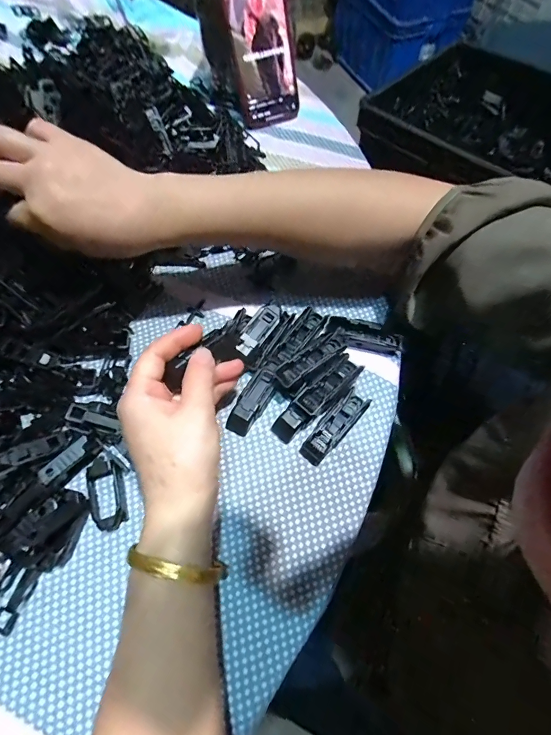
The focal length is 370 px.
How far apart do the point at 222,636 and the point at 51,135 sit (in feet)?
1.150

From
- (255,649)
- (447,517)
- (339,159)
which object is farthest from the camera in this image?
(339,159)

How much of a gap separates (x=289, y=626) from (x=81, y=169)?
0.332 m

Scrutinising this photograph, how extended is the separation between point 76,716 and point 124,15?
2.828 feet

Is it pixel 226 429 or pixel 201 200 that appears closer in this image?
pixel 201 200

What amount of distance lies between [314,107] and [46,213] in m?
0.405

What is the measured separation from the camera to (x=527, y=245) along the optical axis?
0.226 meters

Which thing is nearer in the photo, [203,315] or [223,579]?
[223,579]

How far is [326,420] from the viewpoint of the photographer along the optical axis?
286mm

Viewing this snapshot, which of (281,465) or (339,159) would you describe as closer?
(281,465)

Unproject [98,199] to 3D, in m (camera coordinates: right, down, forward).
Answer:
(-0.119, -0.112, 0.245)

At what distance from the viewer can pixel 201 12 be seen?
0.435m

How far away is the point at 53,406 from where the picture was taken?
0.286 m

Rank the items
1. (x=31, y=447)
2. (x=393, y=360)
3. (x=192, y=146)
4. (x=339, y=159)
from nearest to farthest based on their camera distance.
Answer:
(x=31, y=447) → (x=393, y=360) → (x=192, y=146) → (x=339, y=159)

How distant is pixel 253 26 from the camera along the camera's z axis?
1.365ft

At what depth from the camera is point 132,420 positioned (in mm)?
214

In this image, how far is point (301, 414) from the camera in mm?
283

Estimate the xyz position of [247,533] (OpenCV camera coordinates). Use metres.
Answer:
(-0.020, 0.118, 0.260)

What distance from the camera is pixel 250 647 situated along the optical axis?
0.232 metres

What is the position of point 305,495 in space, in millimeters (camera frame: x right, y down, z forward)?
(22, 95, 271)

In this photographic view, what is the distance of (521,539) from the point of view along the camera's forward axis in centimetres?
24.0

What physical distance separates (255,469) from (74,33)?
713 millimetres

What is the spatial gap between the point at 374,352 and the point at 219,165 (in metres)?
0.249
